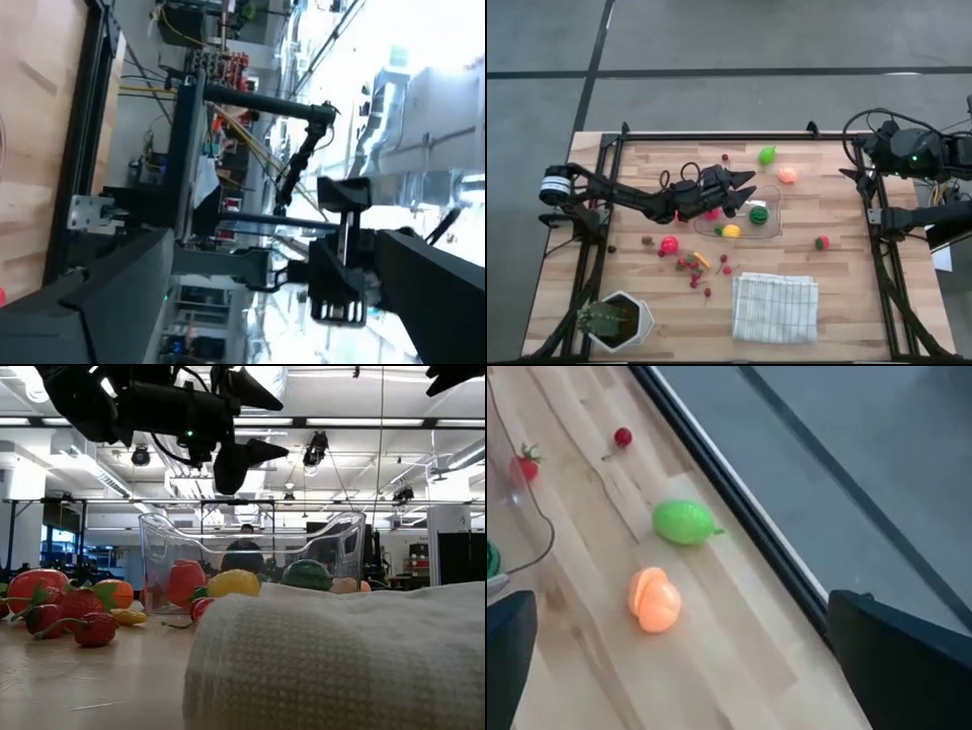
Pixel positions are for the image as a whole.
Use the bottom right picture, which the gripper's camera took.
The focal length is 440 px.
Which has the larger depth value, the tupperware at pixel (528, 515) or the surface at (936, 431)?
The surface at (936, 431).
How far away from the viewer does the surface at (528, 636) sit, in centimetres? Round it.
9 centimetres.
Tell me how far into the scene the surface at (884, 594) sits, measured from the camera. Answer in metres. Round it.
1.70 metres.
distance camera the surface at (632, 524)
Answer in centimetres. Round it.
50 centimetres.
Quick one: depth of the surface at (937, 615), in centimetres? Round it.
173 centimetres.
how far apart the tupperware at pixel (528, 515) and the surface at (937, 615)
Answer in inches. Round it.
64 inches.
